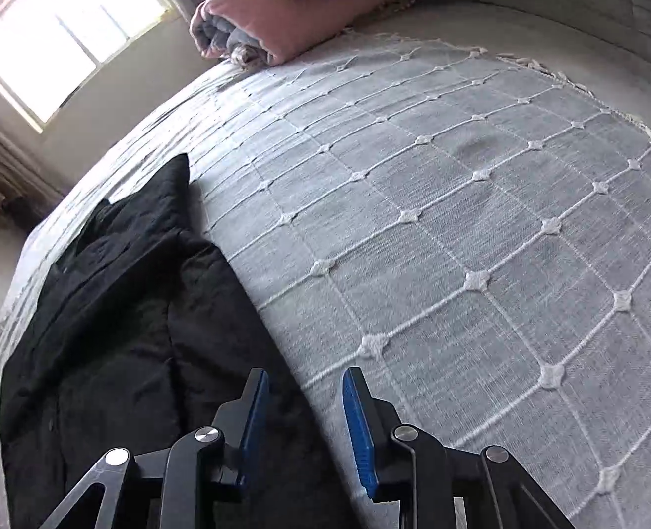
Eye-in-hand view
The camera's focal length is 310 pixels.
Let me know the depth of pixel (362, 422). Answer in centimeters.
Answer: 7.7
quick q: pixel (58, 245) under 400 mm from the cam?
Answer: No
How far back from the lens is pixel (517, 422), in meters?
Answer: 0.126
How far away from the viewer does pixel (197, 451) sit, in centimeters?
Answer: 6.1
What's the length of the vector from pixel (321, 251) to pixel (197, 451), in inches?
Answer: 8.3
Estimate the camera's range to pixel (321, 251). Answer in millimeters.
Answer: 261
